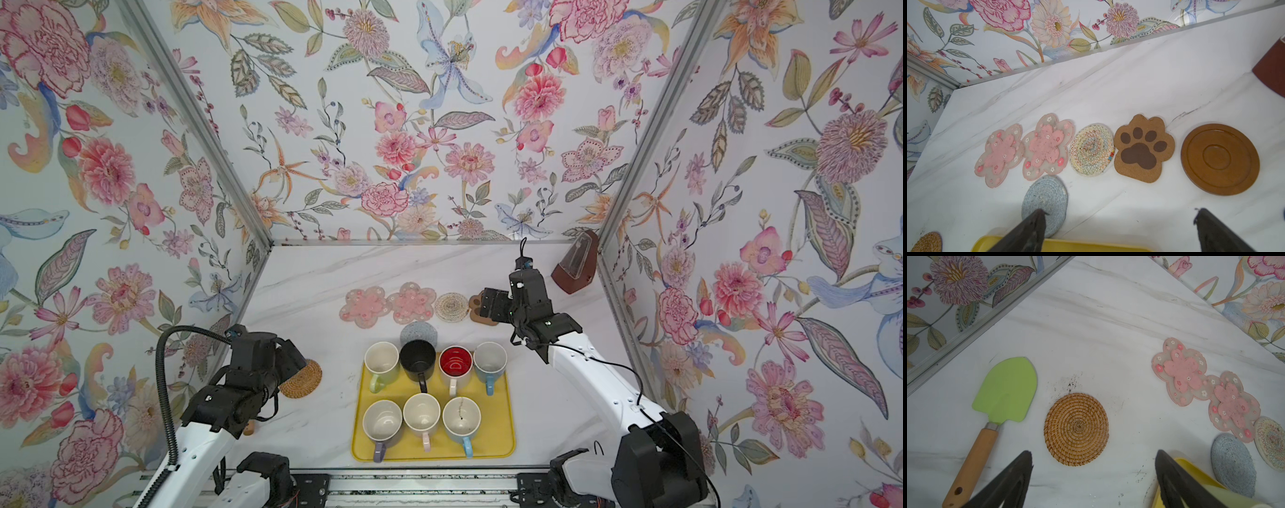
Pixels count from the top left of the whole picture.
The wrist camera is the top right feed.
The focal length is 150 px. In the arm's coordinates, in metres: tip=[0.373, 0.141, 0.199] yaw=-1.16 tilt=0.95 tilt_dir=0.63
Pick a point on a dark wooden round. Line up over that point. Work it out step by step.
Dark wooden round: pixel (1220, 159)
Spot straight below the gripper: (1149, 211)
Gap right in the picture: about 0.120 m
Gap up in the picture: about 0.071 m
Picture right, in the arm's axes = (cos(yaw), sin(yaw)) = (cos(-1.16), sin(-1.16)) = (0.399, -0.917)
Picture up, in the arm's axes = (-sin(yaw), cos(yaw)) = (0.917, 0.399)
Move = gap right * picture right + gap up * picture up = 0.120 * (0.399, -0.917) + 0.071 * (0.917, 0.399) = (0.113, -0.082) m
Target = tip + move = (0.373, 0.141) + (0.113, -0.082) = (0.486, 0.059) m
Distance to move = sqrt(0.113^2 + (-0.082)^2) = 0.140 m
Lined up before the move (within 0.02 m)? 0.140 >= 0.02, so no
